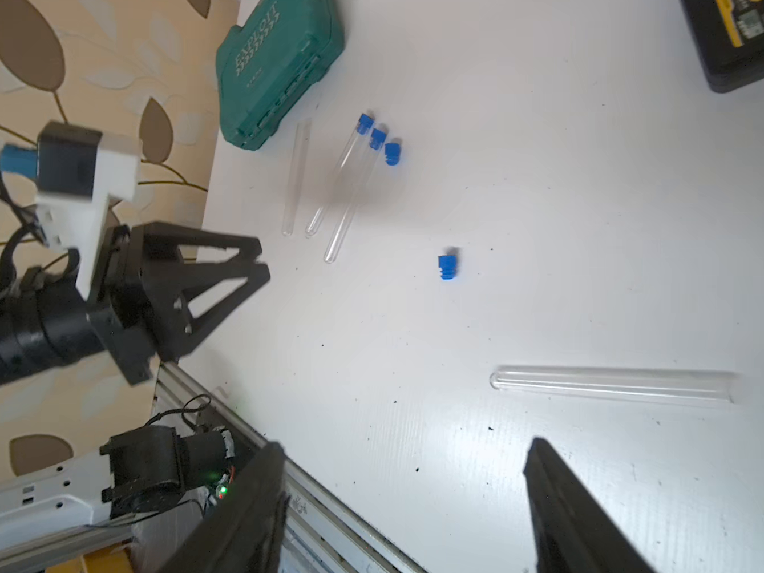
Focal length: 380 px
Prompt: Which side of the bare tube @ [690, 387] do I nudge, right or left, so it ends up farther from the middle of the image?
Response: left

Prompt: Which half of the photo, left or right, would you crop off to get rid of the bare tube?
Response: right

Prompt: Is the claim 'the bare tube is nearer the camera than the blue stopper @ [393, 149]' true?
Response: yes

